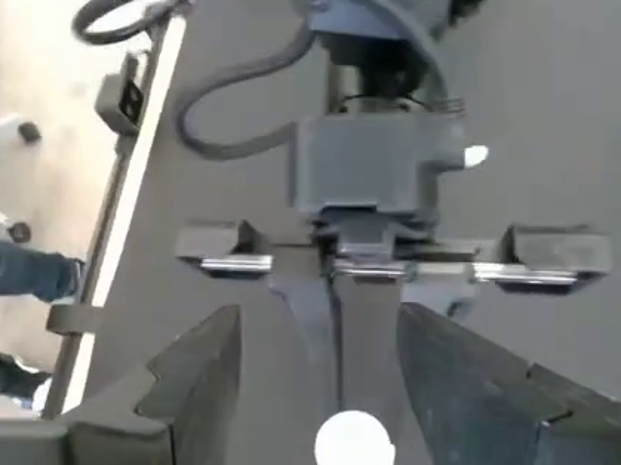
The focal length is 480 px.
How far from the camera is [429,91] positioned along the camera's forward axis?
0.226 m

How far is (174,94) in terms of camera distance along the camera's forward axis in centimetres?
51.0

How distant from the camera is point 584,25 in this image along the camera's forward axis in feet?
1.547

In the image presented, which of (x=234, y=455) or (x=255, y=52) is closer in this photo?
(x=234, y=455)

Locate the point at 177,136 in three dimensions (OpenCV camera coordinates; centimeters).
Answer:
(-13.9, -9.9, 48.7)

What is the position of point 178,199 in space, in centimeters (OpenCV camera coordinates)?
(-13.0, -3.3, 46.0)

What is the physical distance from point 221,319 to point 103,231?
0.410 m

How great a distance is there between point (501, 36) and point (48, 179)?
4.564 ft

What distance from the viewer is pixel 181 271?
0.431m

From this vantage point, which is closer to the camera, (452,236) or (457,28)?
(452,236)

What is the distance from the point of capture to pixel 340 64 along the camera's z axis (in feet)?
0.707

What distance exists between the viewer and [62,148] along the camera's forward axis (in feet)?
4.841

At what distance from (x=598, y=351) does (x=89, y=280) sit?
0.428 meters

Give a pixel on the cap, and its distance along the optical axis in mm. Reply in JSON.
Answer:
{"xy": [354, 449], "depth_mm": 173}

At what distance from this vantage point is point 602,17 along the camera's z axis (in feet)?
1.551

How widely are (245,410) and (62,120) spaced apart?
1473 millimetres

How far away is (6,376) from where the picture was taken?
3.504ft

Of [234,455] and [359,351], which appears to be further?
[234,455]
